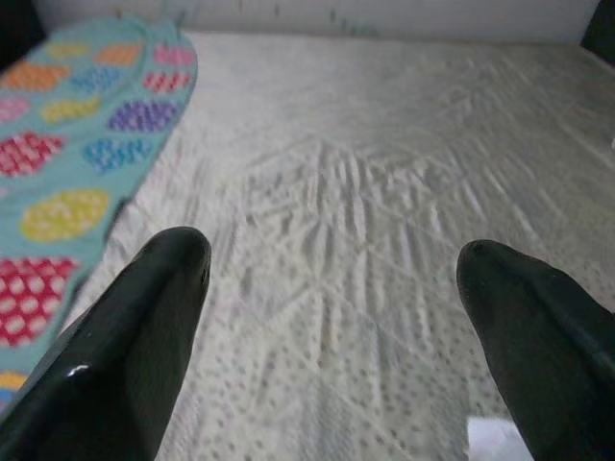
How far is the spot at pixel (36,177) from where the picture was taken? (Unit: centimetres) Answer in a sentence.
Along the camera's viewing axis, the spot at pixel (36,177) is 65 cm out.
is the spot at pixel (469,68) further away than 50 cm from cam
yes
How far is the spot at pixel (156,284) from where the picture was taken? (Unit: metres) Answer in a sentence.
Seen from the camera, the spot at pixel (156,284) lies at a depth of 0.07 m.
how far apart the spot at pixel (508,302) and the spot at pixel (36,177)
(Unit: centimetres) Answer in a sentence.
As the crow flies, the spot at pixel (508,302) to the spot at pixel (36,177) is 77 cm.
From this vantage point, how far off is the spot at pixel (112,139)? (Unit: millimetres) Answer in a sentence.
The distance between the lens and the spot at pixel (112,139) is 744 mm.
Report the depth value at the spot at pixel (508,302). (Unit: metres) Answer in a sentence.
From the viewpoint of this photo, the spot at pixel (508,302) is 0.08 m away.
